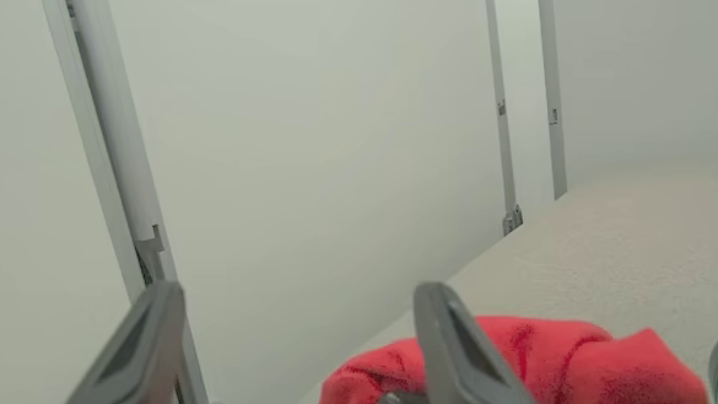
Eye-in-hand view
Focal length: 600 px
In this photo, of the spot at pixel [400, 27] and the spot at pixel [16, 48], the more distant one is the spot at pixel [400, 27].
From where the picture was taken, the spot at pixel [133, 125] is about 69.8 cm away.
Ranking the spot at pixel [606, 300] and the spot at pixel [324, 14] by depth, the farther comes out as the spot at pixel [324, 14].
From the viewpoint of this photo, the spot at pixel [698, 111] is 109.4 cm away.
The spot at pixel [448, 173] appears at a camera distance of 130.0 cm.
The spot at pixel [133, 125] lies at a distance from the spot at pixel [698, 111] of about 94.3 cm.
